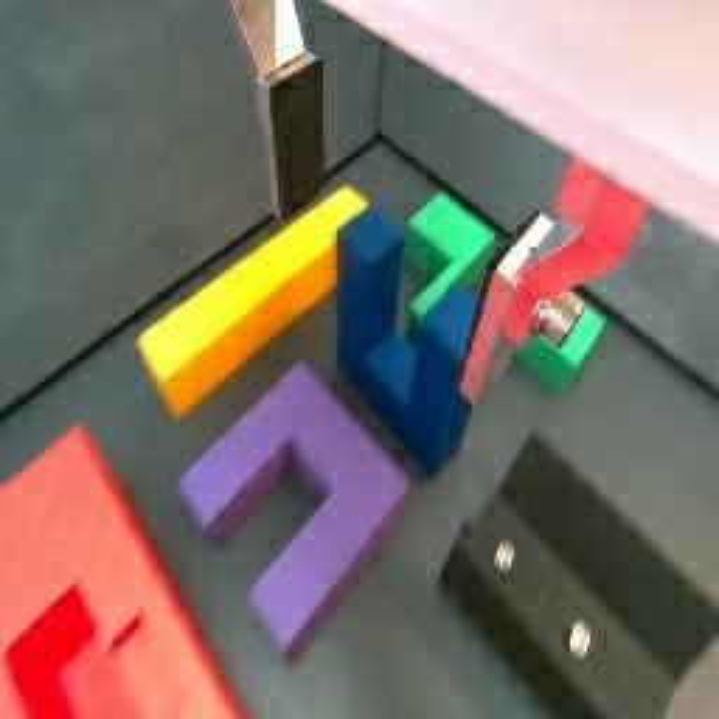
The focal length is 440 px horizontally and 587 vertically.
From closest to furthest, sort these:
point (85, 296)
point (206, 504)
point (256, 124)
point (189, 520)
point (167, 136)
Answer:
point (206, 504) → point (189, 520) → point (85, 296) → point (167, 136) → point (256, 124)

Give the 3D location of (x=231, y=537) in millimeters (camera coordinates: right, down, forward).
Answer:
(-76, 84, 279)

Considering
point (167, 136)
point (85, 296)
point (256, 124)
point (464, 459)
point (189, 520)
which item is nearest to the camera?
point (189, 520)

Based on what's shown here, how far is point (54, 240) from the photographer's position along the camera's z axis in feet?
1.06

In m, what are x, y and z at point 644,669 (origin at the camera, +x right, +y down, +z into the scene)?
(0.163, 0.128, 0.241)

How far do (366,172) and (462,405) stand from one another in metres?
0.27

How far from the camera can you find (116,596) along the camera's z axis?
0.688 ft

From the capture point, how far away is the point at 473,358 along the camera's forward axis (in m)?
0.14

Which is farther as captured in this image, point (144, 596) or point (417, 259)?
point (417, 259)

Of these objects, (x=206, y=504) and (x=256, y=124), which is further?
(x=256, y=124)

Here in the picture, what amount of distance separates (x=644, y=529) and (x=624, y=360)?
0.11 meters

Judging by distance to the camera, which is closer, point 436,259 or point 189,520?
point 189,520

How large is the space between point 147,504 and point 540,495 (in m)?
0.25

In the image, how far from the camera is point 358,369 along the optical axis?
317 millimetres

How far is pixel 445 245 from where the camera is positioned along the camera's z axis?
0.36 metres

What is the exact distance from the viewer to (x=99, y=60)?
33.2 centimetres

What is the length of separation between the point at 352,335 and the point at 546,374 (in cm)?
15.3

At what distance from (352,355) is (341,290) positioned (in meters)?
0.04

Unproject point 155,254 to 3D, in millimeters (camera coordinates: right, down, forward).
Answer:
(-161, -67, 361)

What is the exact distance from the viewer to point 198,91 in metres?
0.37

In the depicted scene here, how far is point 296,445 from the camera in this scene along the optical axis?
279 millimetres

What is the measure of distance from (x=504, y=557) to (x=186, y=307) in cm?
24.8

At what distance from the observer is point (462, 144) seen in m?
0.43
